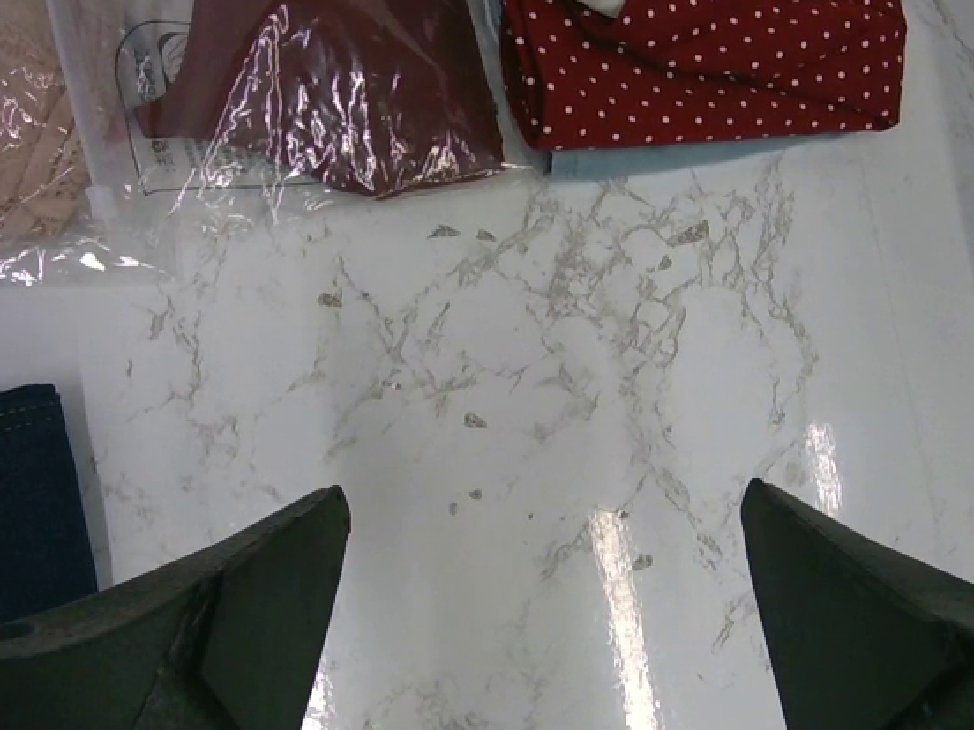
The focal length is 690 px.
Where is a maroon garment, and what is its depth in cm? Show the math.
Pixel: (353, 85)
Opposite edges: (166, 92), (489, 92)
Size in pixels = 489 - 166 = 323 px
Physical size: about 13.7 cm
Depth = focal length * physical size / size in pixels = 690 * 13.7 / 323 = 29.3 cm
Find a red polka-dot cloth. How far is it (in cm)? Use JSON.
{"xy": [694, 66], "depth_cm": 31.5}
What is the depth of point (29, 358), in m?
0.28
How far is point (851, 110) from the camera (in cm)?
35.6
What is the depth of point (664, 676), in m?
0.33
